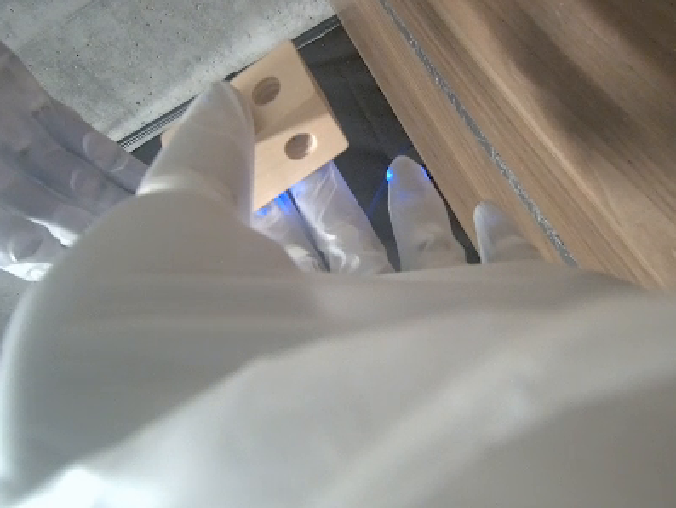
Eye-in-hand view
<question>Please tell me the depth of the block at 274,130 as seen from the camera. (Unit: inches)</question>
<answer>5.2 in, roughly.</answer>
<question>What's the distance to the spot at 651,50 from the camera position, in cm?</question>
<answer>Depth: 12.6 cm.</answer>
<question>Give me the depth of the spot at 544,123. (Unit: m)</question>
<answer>About 0.215 m from the camera.</answer>
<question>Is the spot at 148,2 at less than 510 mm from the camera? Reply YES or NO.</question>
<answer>NO</answer>
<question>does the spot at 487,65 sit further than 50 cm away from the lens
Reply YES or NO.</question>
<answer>NO</answer>
